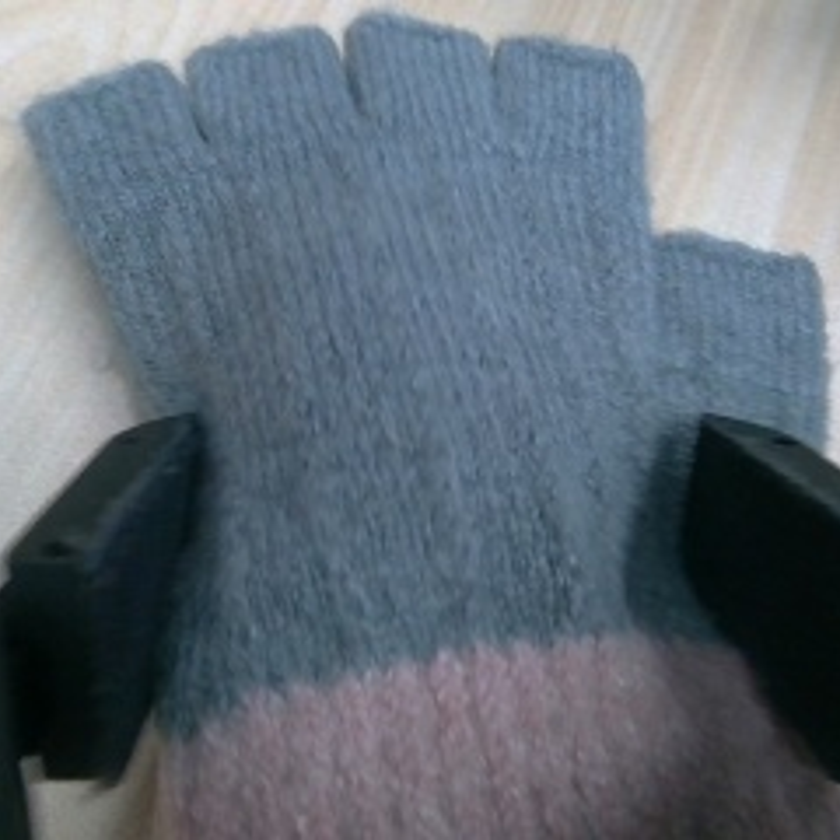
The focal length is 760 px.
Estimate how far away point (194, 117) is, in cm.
10.4
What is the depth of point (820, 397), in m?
0.10
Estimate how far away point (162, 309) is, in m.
0.10
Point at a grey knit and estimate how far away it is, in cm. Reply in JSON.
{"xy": [400, 295], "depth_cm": 9.1}
